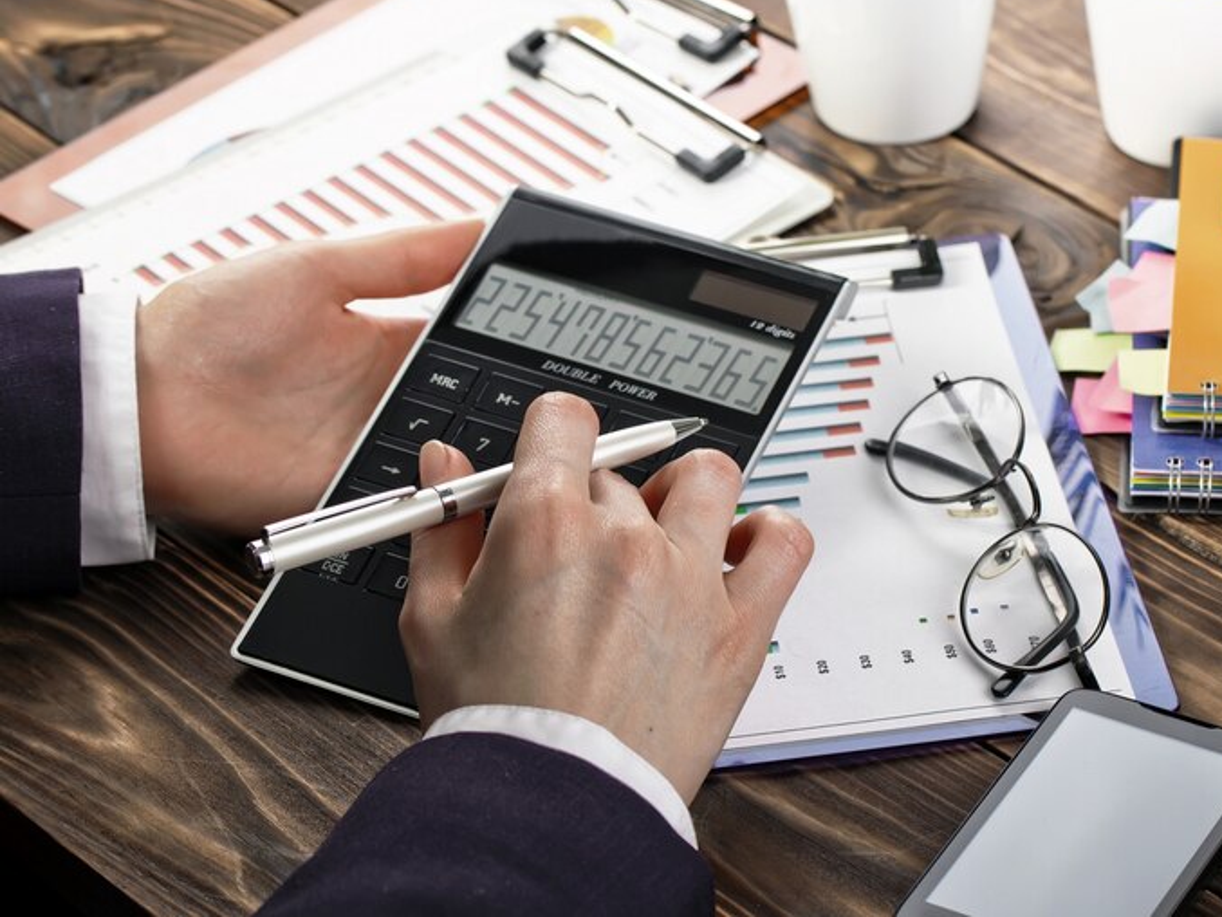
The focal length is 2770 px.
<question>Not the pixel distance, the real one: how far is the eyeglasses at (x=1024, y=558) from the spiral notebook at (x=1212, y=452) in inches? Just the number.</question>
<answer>3.2</answer>
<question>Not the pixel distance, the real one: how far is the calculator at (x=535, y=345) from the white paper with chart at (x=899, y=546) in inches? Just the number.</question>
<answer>5.7</answer>
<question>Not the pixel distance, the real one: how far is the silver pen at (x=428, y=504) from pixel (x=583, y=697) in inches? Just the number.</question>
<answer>3.6</answer>
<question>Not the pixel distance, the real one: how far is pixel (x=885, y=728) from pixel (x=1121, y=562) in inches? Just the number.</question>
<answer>4.2</answer>
